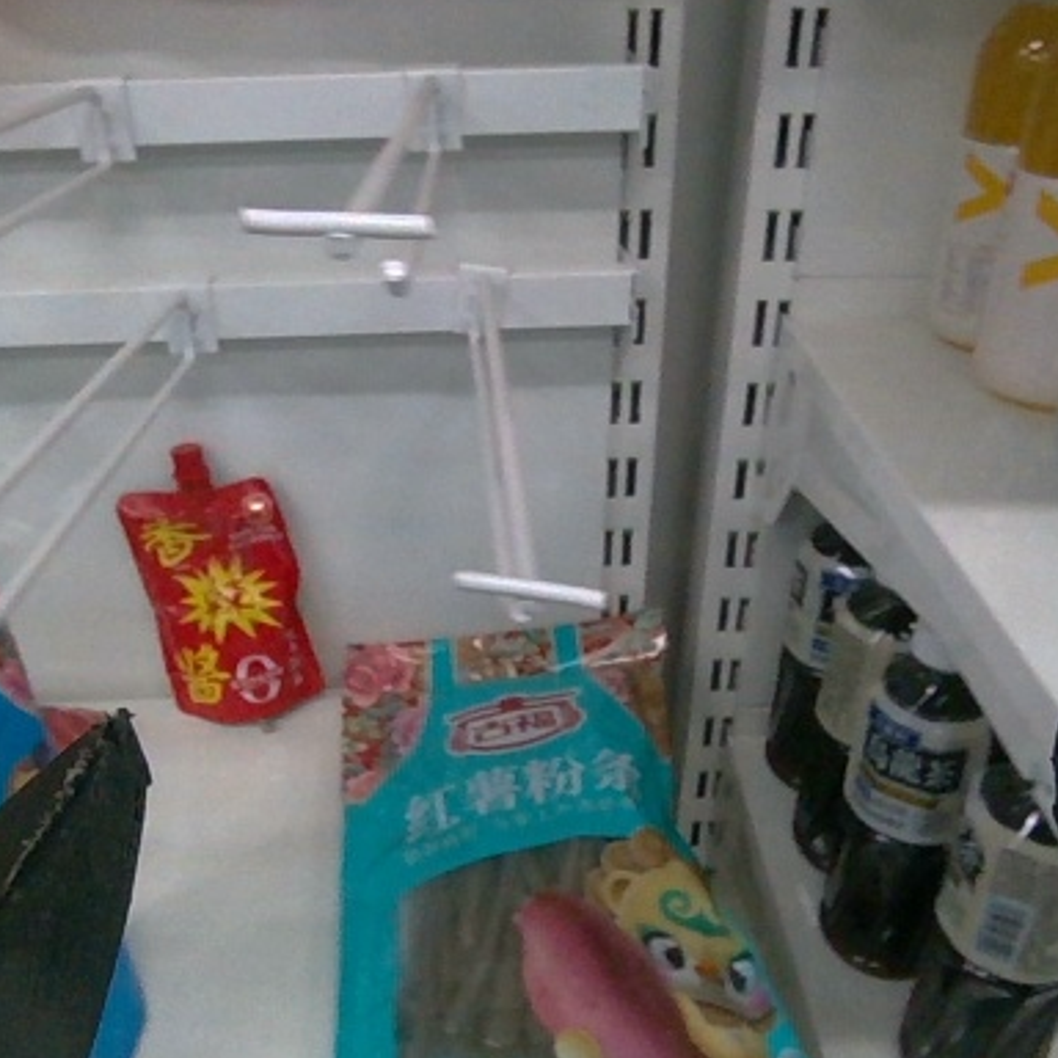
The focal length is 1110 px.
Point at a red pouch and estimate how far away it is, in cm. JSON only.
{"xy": [208, 544], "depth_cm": 63.9}
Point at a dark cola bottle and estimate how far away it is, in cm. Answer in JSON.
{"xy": [918, 753], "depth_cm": 50.3}
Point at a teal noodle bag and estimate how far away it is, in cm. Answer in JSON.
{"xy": [552, 993], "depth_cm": 45.4}
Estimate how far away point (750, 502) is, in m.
0.665
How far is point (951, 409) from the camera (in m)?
0.497
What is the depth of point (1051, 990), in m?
0.462
